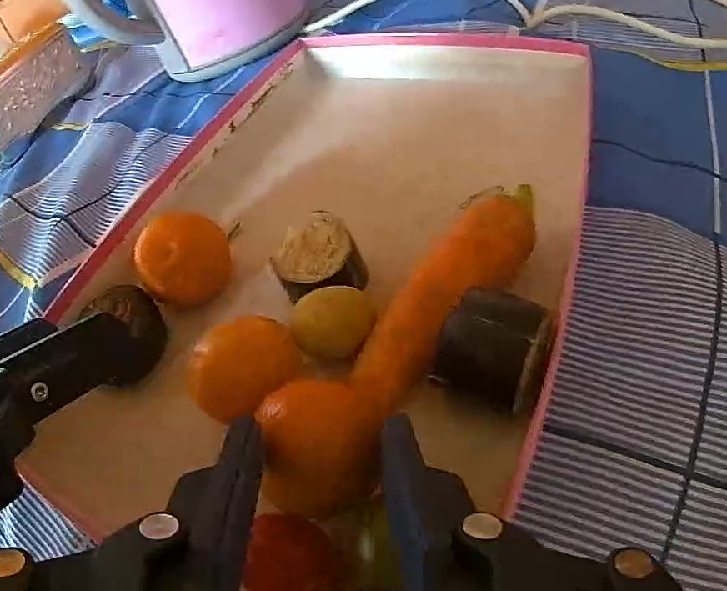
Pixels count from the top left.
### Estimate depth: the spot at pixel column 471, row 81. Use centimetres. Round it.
About 28 centimeters from the camera.

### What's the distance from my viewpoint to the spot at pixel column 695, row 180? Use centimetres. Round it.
20 centimeters.

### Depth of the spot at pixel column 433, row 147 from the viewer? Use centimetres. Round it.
The spot at pixel column 433, row 147 sits about 25 centimeters away.

